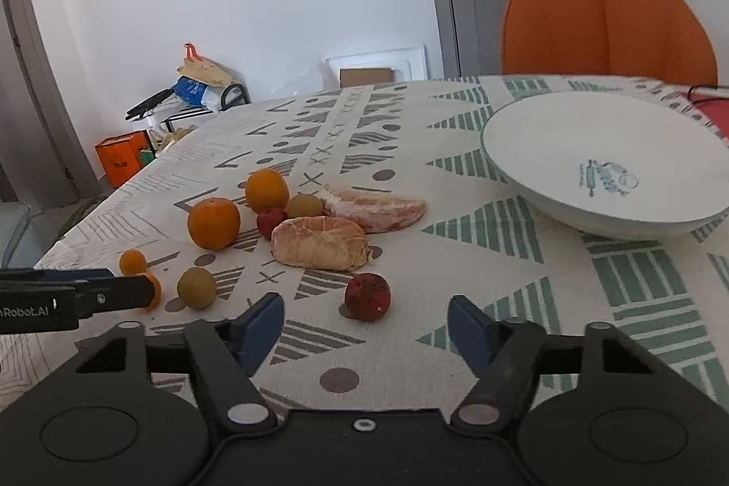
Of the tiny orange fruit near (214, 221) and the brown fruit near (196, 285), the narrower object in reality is the brown fruit.
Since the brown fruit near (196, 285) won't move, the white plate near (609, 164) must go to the left in the image to meet it.
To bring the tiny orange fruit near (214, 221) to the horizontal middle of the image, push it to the right.
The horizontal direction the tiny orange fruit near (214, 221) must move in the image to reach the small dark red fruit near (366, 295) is right.
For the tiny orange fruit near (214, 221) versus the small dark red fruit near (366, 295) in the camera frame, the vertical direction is up.
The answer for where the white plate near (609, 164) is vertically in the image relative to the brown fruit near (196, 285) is up.
